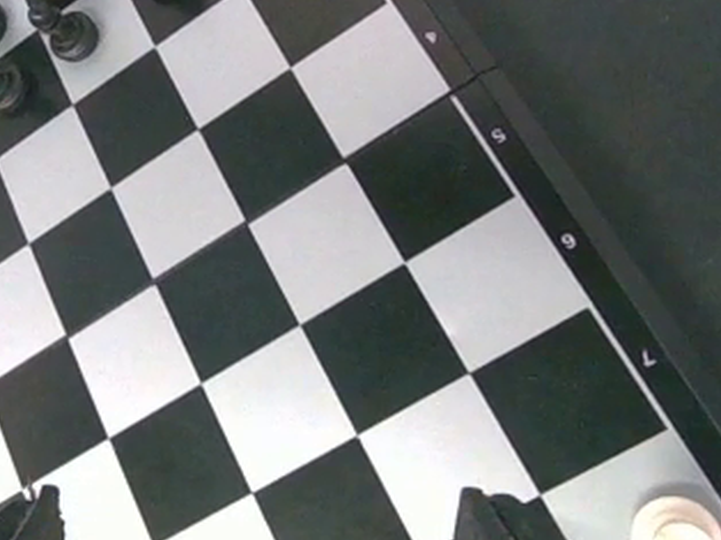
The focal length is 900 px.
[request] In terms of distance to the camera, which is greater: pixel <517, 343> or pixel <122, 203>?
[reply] Pixel <122, 203>.
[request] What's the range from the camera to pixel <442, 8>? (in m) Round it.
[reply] 0.24 meters.
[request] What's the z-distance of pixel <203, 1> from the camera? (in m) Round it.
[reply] 0.26 meters.
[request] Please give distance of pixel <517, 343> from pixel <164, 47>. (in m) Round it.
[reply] 0.13 meters.
